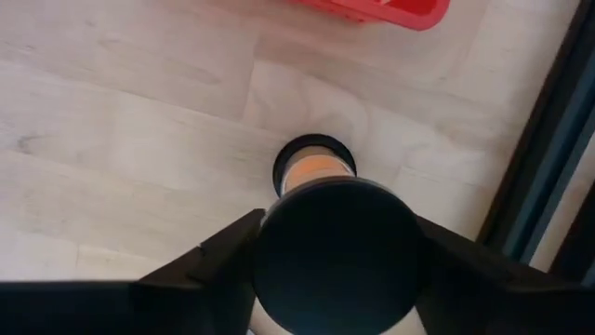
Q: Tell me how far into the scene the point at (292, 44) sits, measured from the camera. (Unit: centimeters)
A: 15.7 cm.
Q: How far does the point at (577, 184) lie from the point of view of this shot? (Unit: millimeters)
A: 179 mm.
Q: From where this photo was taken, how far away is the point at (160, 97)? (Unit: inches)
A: 6.4 in.
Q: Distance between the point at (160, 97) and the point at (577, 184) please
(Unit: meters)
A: 0.247 m.
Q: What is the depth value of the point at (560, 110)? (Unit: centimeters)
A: 15.6 cm.
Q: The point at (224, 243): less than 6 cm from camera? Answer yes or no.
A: No.
